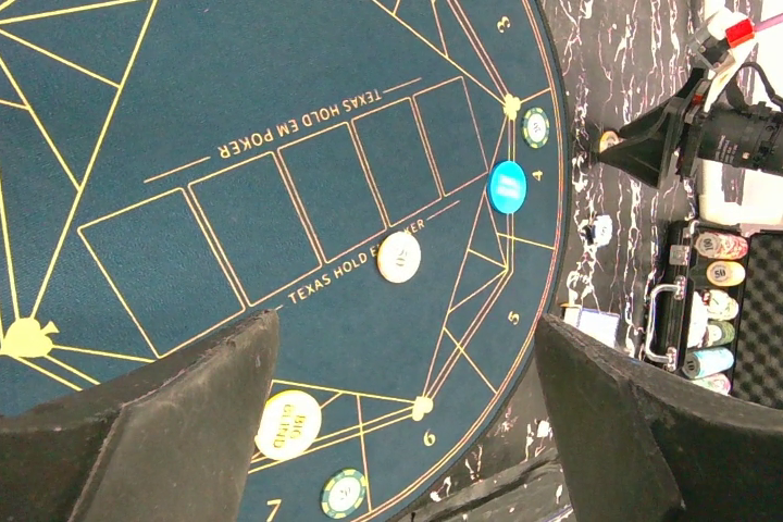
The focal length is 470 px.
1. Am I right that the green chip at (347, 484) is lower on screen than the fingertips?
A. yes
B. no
A
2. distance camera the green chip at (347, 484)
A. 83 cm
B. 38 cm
B
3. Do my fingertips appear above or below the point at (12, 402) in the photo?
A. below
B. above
B
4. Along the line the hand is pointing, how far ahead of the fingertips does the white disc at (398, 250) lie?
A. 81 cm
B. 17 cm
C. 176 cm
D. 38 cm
B
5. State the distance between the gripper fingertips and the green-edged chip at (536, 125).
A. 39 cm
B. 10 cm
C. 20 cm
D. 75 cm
A
